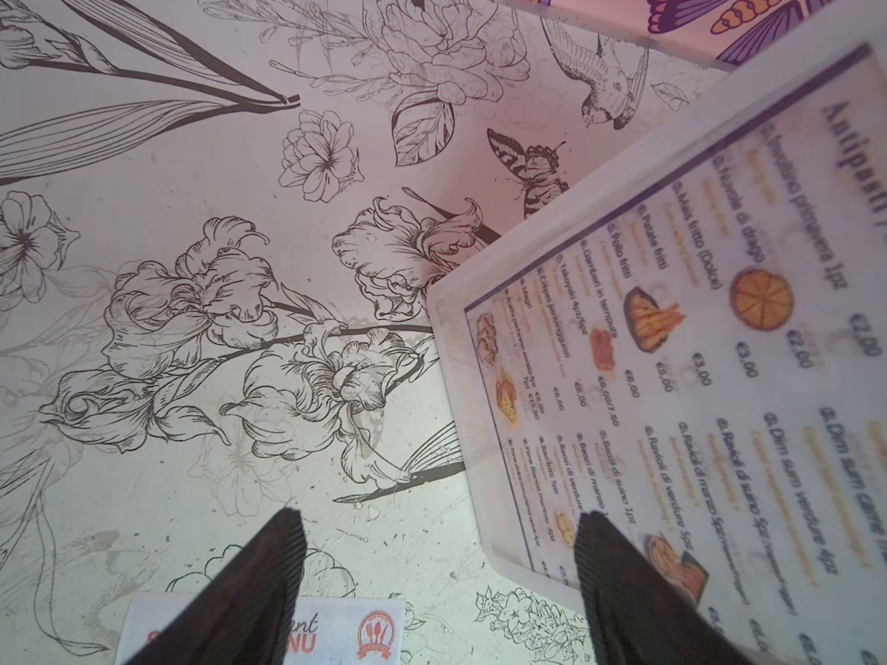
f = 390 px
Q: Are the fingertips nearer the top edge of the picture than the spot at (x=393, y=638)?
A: Yes.
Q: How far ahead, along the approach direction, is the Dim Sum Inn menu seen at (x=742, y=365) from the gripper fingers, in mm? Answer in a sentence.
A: For the fingertips to be even with the Dim Sum Inn menu seen at (x=742, y=365), the arm must advance 31 millimeters.
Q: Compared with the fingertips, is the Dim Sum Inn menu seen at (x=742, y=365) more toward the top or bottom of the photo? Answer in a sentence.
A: The Dim Sum Inn menu seen at (x=742, y=365) is closer to the top edge than the fingertips.
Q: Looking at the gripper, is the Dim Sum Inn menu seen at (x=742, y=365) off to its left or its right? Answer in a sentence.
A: Compared with the jaws, the Dim Sum Inn menu seen at (x=742, y=365) is off to the right.
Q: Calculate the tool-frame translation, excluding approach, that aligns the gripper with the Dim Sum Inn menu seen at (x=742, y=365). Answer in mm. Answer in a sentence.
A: The in-plane displacement from the gripper axis to the Dim Sum Inn menu seen at (x=742, y=365) amounts to 87 millimeters to the right and 25 millimeters up.
